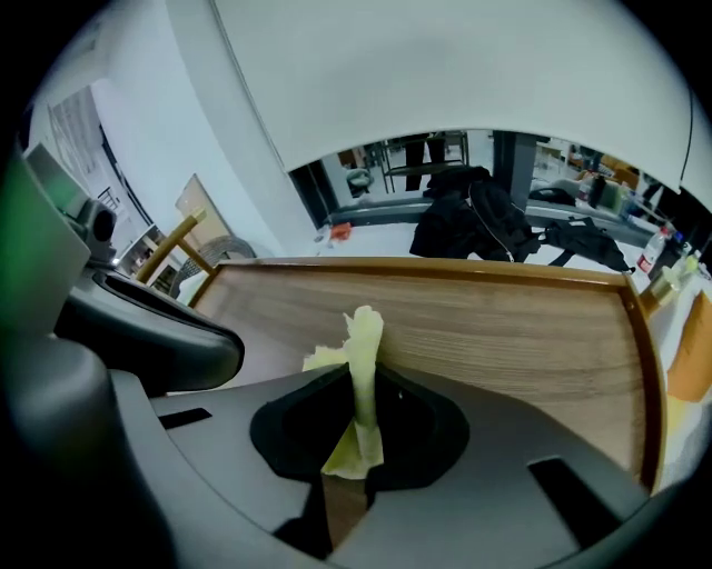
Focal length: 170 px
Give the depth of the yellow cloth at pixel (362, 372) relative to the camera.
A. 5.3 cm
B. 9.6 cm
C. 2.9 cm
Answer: B
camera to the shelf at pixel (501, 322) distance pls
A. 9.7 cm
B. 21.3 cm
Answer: A
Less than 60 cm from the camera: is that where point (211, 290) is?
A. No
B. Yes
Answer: B
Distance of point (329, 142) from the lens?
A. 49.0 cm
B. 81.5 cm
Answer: A
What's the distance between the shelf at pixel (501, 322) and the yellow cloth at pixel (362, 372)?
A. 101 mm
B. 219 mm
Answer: A
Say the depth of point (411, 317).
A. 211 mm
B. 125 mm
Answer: B
